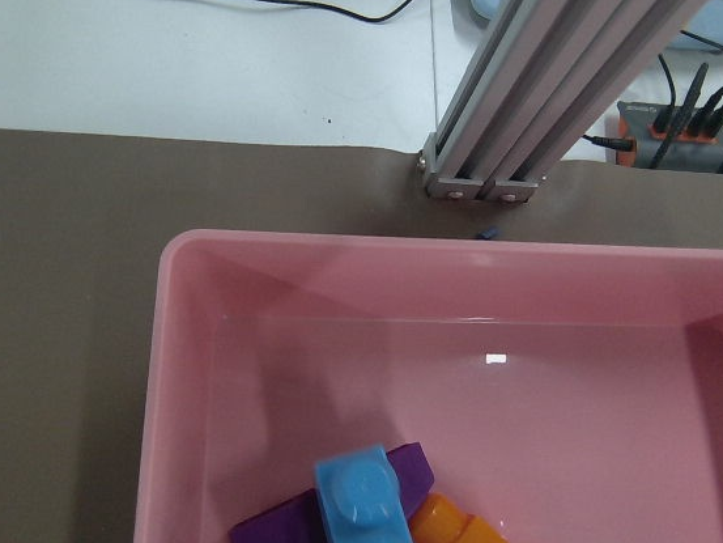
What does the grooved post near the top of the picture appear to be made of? Metal, probably aluminium
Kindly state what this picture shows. The picture shows a pink bin holding a few colourful objects, set on a brown surface in front of a grey metal post.
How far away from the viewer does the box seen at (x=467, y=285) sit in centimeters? 28.6
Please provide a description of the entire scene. A pink bin rests on a brown surface, with blue, purple and orange objects gathered near the bottom edge of the view. Behind it stands a grooved grey metal post, beside a white surface. Black cables and a grey and orange device with plugs are visible towards the upper right.
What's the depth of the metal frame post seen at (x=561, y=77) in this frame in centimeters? 25.4
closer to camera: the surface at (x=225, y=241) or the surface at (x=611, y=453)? surface at (x=225, y=241)
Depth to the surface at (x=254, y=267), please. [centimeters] 26.0
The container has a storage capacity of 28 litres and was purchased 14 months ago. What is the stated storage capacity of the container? 28 litres
